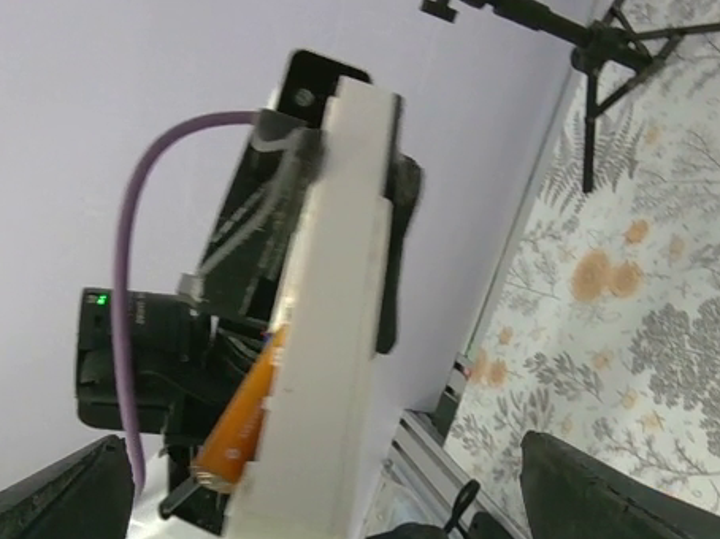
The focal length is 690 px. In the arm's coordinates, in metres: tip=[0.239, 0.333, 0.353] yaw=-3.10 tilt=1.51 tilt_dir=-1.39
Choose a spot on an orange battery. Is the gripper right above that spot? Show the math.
Orange battery: at (238, 422)
Where the gripper would land: (326, 450)
Error right in the picture ≈ -0.007 m
Error up in the picture ≈ 0.006 m
Picture right, in the arm's axes = (cos(yaw), sin(yaw)) = (cos(-3.10), sin(-3.10)) = (-0.999, -0.042)
Picture up, in the arm's axes = (-sin(yaw), cos(yaw)) = (0.042, -0.999)
Move = error right × picture right + error up × picture up = -0.007 × (-0.999, -0.042) + 0.006 × (0.042, -0.999) = (0.007, -0.006) m
Target = tip + move = (0.239, 0.333) + (0.007, -0.006) = (0.246, 0.327) m
Distance to move = √(0.007² + (-0.006)²) = 0.009 m
Lined up (within 0.02 m)? 0.009 < 0.02, so yes
